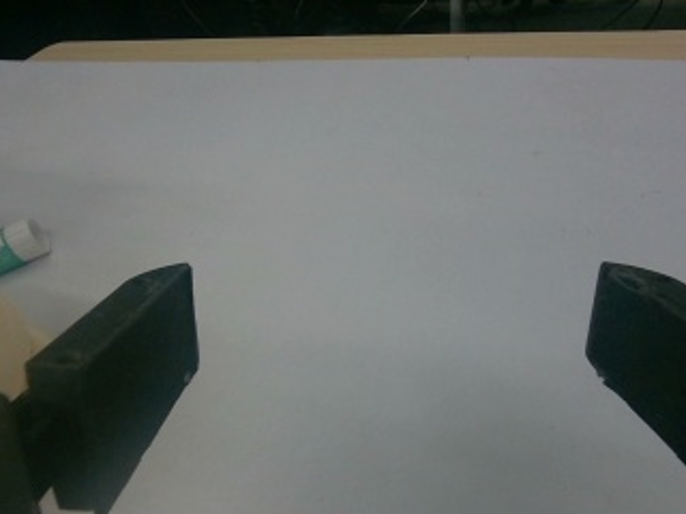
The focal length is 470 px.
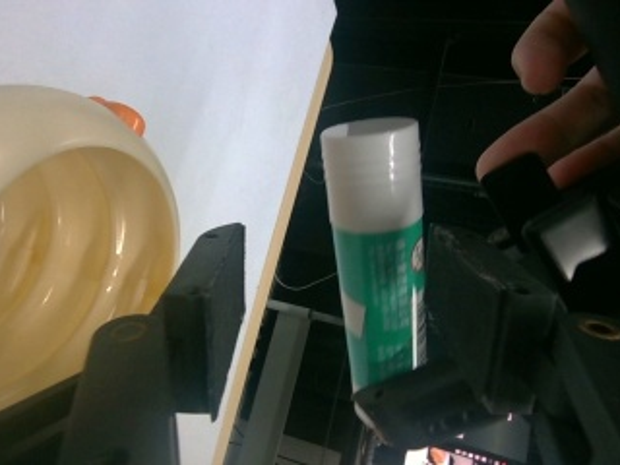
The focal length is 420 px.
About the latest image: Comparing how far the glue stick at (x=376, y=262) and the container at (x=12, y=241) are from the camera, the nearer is the glue stick.
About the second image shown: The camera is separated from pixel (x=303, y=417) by one hundred eighty-six centimetres.
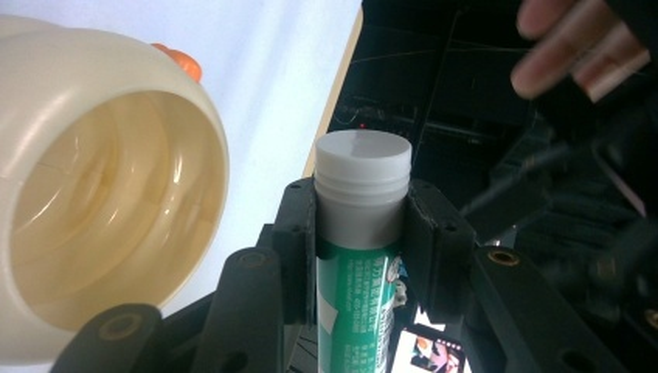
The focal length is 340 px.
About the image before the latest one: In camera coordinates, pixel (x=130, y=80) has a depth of twenty-five centimetres.
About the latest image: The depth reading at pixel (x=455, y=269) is eight centimetres.
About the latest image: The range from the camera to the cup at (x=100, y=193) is eighteen centimetres.
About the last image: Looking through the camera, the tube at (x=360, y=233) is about nine centimetres away.
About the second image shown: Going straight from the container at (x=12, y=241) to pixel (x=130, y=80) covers twelve centimetres.
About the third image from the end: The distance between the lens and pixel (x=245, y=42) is fifty-five centimetres.
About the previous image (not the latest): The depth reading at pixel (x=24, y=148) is nine centimetres.
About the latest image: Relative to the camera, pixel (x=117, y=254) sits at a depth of fifteen centimetres.
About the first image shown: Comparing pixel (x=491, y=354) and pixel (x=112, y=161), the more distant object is pixel (x=112, y=161).
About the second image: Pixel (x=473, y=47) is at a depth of one hundred forty-one centimetres.
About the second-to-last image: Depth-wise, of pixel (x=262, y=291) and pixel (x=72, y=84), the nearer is pixel (x=72, y=84).
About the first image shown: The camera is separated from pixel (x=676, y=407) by eight centimetres.
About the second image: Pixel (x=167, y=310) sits seven centimetres from the camera.
